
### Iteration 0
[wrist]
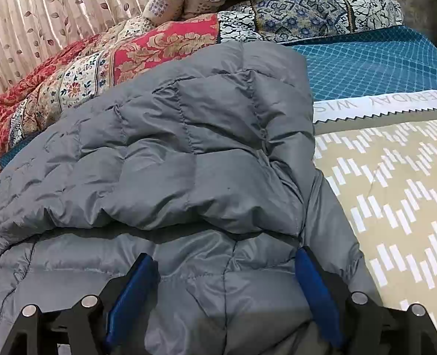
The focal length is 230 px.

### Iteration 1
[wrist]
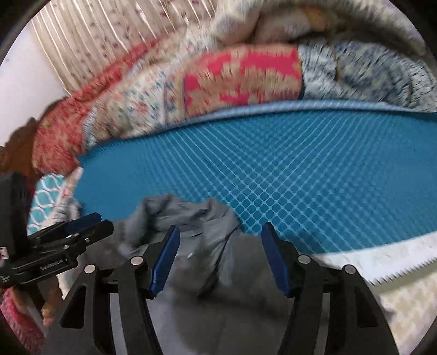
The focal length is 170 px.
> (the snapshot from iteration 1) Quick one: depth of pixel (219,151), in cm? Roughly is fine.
~28 cm.
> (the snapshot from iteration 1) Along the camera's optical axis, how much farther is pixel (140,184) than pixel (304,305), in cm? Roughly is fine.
~27 cm.
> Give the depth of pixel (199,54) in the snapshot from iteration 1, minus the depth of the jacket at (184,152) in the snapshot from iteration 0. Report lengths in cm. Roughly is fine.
17 cm.
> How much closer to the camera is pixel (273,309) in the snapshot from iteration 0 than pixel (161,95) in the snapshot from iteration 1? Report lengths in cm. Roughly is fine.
24 cm.
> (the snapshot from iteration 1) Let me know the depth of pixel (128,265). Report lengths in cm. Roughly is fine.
~6 cm.
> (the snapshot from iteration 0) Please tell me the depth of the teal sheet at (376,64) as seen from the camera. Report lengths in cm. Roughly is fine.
~25 cm.
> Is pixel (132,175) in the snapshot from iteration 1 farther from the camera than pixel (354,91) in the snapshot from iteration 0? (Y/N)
Y.
